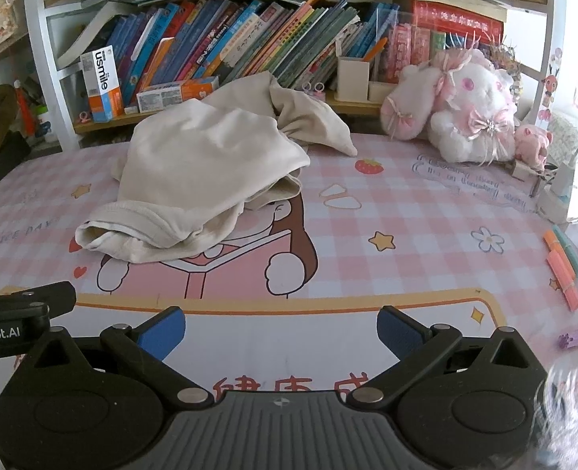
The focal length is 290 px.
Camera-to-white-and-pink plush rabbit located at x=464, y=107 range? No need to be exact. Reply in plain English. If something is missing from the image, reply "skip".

Depth: 34 cm.

